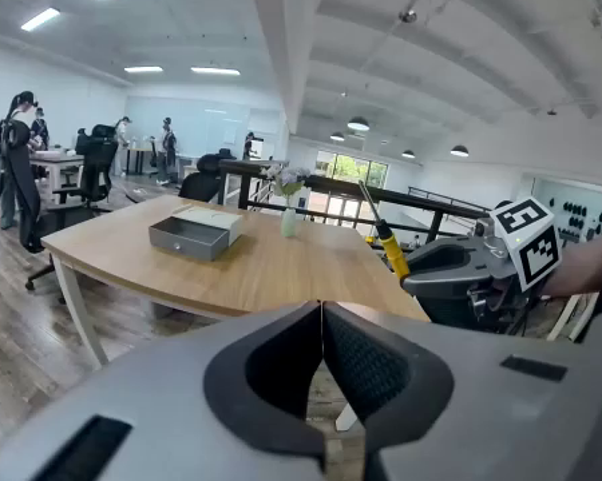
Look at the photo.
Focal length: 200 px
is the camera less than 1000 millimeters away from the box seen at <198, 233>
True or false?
True
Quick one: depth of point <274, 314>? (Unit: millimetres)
97 millimeters
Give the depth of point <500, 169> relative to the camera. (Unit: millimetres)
3912 millimeters
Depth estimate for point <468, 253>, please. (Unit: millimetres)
207 millimeters
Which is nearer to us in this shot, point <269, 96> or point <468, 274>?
Point <468, 274>
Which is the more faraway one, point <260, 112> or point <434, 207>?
Point <260, 112>
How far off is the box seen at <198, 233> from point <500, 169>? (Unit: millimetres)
7078 millimeters
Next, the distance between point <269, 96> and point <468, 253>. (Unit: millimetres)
5894 millimeters
